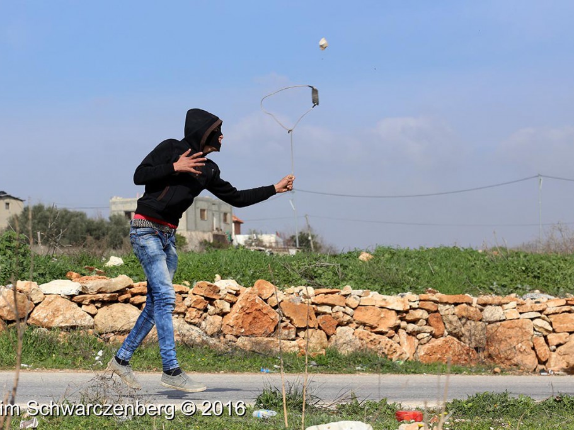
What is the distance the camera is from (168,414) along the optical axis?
4887 millimetres

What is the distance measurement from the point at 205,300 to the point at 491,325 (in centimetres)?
453

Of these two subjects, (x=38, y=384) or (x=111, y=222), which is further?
(x=111, y=222)

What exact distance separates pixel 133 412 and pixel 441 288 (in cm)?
779

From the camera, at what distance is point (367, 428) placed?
12.6ft

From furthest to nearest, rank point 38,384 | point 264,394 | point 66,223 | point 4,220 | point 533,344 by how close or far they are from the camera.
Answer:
point 4,220
point 66,223
point 533,344
point 38,384
point 264,394

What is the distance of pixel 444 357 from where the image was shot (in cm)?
1047

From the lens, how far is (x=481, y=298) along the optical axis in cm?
1103

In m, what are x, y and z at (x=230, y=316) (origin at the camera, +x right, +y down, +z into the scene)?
(-0.82, 1.47, 9.89)

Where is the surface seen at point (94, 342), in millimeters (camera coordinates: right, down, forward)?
(-2468, 1629, 8750)

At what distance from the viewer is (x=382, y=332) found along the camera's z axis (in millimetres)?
10460

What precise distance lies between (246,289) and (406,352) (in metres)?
2.64

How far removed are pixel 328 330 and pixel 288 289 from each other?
916 millimetres

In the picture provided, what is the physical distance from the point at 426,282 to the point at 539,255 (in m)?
3.21

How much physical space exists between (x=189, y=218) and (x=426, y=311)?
59989mm

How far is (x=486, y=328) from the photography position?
10765mm

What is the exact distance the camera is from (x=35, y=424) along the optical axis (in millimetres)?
4360

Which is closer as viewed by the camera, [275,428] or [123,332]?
[275,428]

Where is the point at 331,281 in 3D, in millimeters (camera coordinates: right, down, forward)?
(727, 1101, 11312)

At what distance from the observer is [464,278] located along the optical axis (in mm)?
12109

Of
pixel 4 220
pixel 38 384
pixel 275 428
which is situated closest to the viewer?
pixel 275 428

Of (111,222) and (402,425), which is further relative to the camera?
(111,222)

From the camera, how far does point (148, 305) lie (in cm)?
579
